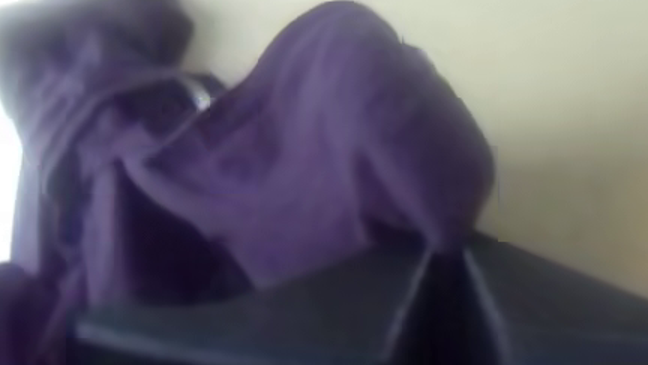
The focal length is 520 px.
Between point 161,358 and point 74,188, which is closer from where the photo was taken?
point 161,358

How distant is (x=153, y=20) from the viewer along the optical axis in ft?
0.891

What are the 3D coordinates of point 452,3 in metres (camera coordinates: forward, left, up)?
(0.239, -0.062, 0.088)

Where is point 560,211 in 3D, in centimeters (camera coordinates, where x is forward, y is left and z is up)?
(19.3, -9.4, -1.3)

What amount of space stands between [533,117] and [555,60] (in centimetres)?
3.0

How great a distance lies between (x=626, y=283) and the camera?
0.175 meters

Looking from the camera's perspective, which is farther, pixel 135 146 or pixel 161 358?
pixel 135 146

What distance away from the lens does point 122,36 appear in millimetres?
257

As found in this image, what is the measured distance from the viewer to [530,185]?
0.659ft

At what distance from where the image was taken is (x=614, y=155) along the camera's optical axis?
7.46 inches

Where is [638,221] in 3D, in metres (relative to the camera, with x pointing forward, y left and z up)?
(0.179, -0.123, -0.019)

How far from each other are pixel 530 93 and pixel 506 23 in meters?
0.040

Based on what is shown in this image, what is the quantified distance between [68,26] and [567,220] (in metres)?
0.275

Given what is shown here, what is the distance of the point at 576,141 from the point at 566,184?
1.9 centimetres

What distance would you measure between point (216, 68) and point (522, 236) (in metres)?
0.186

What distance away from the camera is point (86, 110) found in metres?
0.234

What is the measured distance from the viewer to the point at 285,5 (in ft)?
0.914

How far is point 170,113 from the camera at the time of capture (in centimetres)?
22.8

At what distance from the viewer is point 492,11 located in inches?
9.04

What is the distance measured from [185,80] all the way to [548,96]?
166 mm
